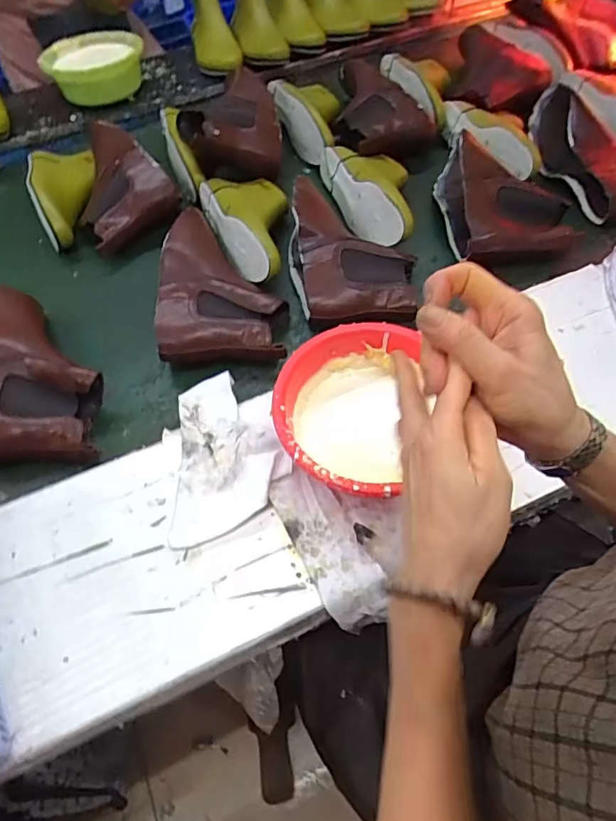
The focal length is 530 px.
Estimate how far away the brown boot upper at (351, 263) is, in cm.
71.9
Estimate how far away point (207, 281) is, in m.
0.674
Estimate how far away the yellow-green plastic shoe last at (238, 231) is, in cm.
76.2
